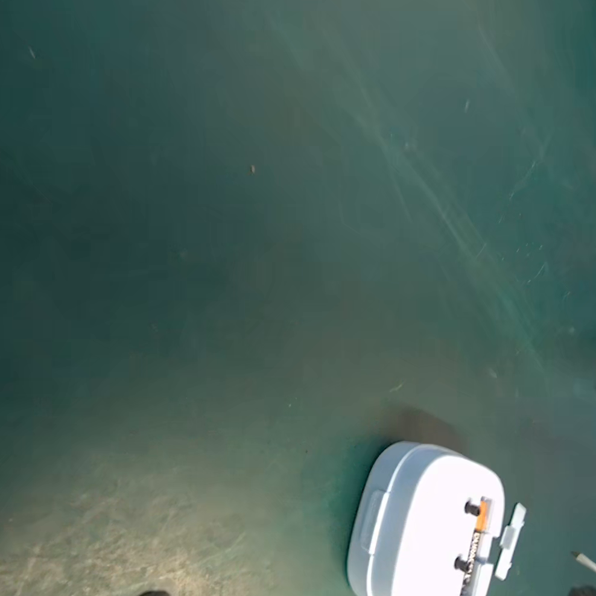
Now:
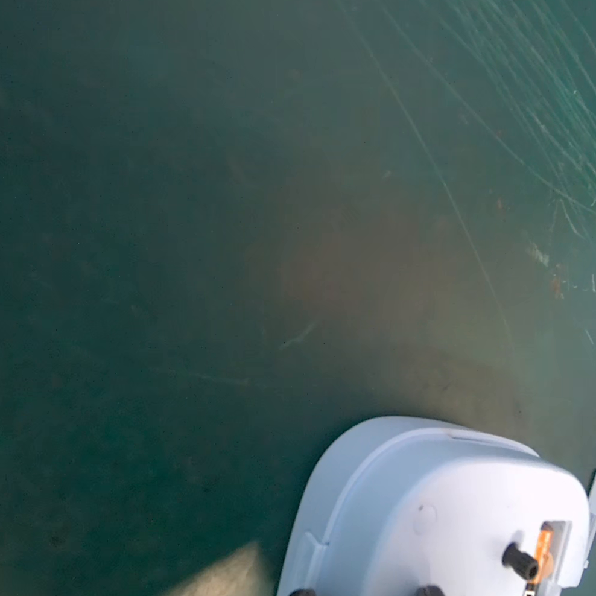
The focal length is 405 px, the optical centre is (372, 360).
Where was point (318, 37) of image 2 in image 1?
[420, 273]
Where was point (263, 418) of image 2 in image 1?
[379, 420]
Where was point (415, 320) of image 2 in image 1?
[439, 392]
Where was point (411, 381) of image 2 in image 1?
[433, 421]
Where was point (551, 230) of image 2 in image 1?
[498, 362]
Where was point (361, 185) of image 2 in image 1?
[426, 329]
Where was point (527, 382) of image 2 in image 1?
[483, 438]
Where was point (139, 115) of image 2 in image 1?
[366, 294]
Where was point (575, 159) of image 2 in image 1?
[509, 331]
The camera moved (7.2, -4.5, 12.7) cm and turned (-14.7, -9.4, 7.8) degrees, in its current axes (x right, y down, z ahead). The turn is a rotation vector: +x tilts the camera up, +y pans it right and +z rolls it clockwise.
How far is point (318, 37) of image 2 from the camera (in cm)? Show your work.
Same point in image 1: (420, 273)
Lens distortion: small, but non-square pixels can throw off triangulation
Estimated depth ≈ 9.9 cm
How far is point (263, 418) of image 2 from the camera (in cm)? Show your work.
Same point in image 1: (379, 420)
Lens distortion: small
Corrected for the turn = (379, 420) rotated by (14.7, 9.4, -7.8) degrees = (447, 310)
Shift in x = 447 - 263 = 184 px
Pixels from centre = 447 - 372 = 75 px
Depth = (focal length · move right - pixels from centre · move ahead) / shift = (405 · 7.2 - 75 · 12.7) / 184 = (2916 - 952.5) / 184 = 1963.5 / 184 = 10.7 cm
